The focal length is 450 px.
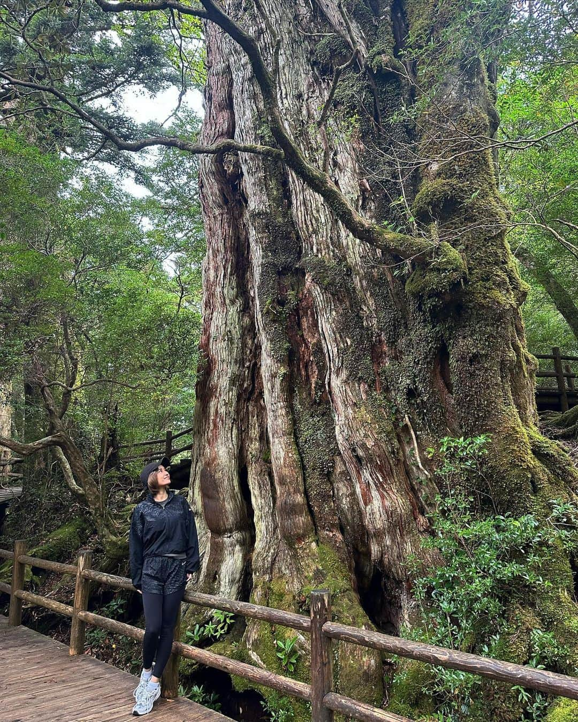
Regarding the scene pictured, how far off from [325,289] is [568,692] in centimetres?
360

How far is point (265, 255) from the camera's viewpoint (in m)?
5.30

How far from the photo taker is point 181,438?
1133 centimetres

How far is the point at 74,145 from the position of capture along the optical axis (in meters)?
9.55

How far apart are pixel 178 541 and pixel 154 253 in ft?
28.7

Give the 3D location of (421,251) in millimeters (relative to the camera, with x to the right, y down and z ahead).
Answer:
(1118, -926, 3816)

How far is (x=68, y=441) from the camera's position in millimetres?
6113

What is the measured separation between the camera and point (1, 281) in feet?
18.5

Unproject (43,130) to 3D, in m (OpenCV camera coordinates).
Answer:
(-4.76, -4.45, 8.74)

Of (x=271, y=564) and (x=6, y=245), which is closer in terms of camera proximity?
(x=271, y=564)

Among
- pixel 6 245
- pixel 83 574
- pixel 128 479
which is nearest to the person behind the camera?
pixel 83 574

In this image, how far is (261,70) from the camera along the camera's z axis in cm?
375

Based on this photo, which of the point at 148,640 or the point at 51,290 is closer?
the point at 148,640

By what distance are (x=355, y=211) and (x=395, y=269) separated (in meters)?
0.73

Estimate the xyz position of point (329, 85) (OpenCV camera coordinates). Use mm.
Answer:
(500, -3362, 5523)

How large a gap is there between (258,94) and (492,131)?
10.0 ft

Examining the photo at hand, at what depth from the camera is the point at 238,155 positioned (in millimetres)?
5984

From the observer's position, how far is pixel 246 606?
3086mm

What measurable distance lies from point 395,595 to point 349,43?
6.10 metres

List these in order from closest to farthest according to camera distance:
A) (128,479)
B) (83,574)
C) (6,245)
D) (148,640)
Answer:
(148,640) < (83,574) < (6,245) < (128,479)

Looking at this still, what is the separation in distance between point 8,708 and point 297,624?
7.30 feet

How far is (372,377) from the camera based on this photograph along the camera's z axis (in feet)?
14.2

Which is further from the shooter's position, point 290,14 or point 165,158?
point 165,158
